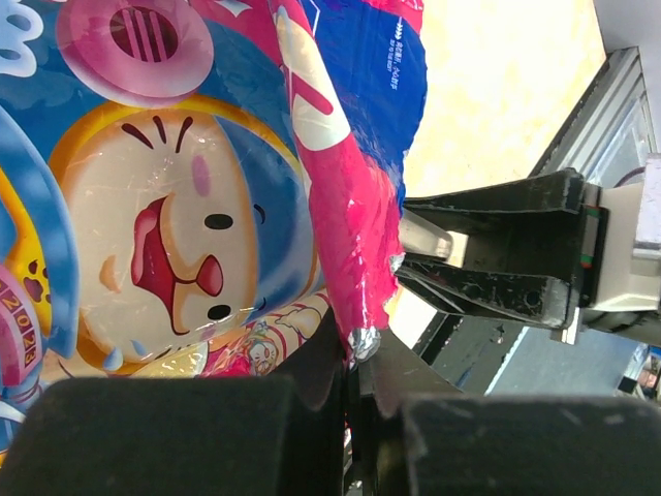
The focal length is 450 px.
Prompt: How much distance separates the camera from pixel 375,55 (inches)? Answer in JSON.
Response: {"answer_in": 4.8}

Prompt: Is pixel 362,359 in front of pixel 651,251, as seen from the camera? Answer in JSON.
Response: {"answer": true}

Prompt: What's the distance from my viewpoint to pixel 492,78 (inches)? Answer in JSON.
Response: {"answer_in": 17.2}

